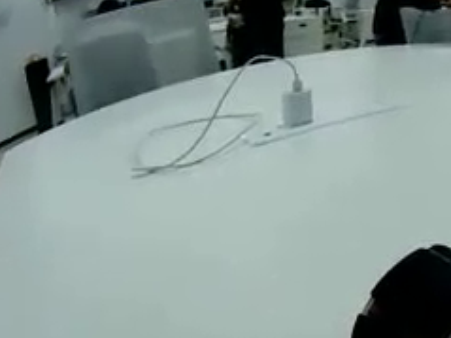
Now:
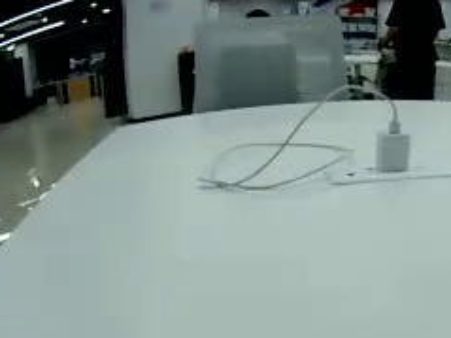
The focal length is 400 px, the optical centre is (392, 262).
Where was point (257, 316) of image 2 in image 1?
[258, 258]
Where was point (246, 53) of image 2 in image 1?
[116, 46]
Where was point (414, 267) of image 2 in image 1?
[358, 193]
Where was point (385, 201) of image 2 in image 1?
[307, 149]
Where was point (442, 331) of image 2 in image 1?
[404, 231]
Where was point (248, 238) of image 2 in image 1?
[209, 205]
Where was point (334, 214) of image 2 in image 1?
[271, 168]
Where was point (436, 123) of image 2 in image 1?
[313, 76]
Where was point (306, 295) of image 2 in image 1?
[288, 232]
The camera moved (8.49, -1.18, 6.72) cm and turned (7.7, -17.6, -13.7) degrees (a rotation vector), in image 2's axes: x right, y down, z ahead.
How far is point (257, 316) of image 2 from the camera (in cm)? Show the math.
In image 1: (258, 258)
Lens distortion: too large to triangulate
Depth ≈ 27.2 cm
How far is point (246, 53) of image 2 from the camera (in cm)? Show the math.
In image 1: (116, 46)
Lens distortion: too large to triangulate
Depth ≈ 96.7 cm
